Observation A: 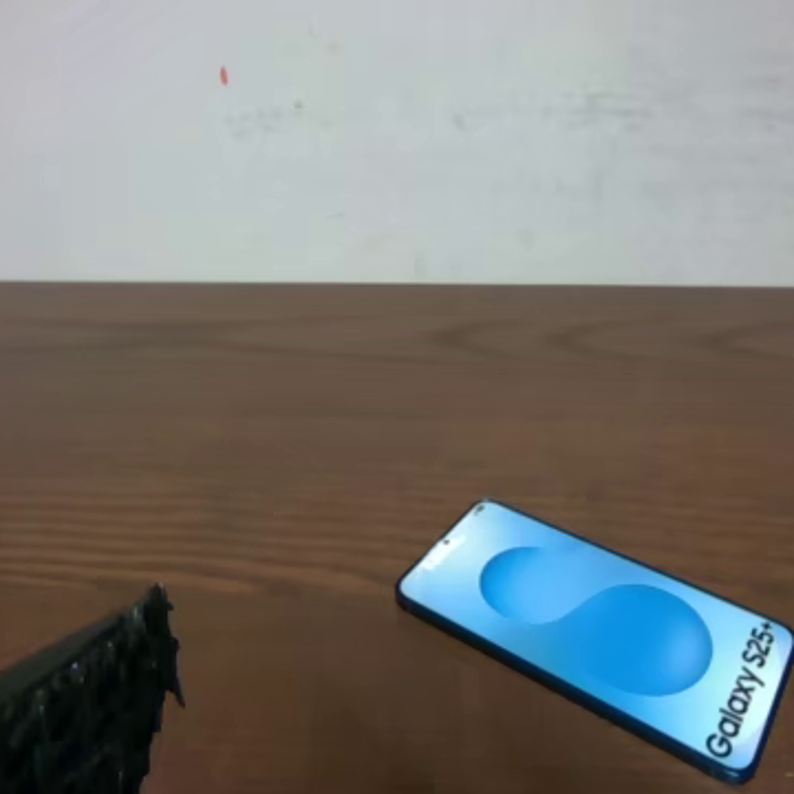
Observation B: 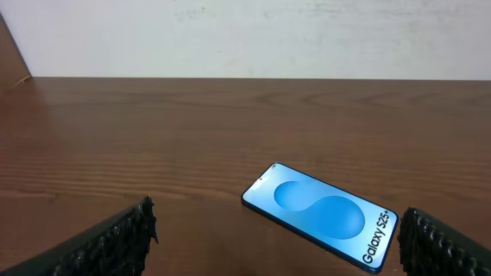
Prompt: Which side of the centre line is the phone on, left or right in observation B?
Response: right

